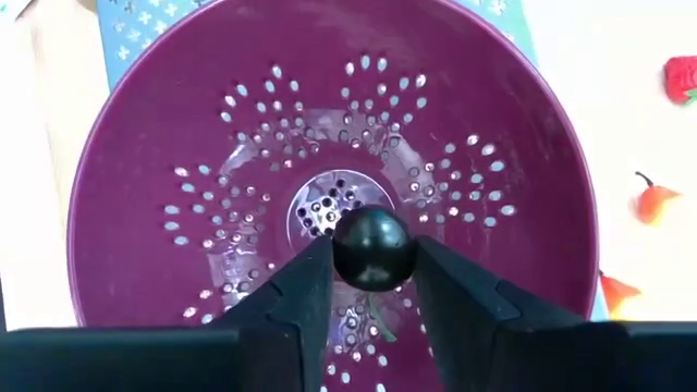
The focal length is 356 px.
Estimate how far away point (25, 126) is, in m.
0.35
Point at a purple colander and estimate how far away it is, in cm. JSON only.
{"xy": [326, 142], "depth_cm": 15.3}
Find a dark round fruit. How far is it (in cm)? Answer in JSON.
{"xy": [372, 245], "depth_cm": 9.9}
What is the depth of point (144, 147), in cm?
12.5
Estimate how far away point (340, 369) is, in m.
0.14
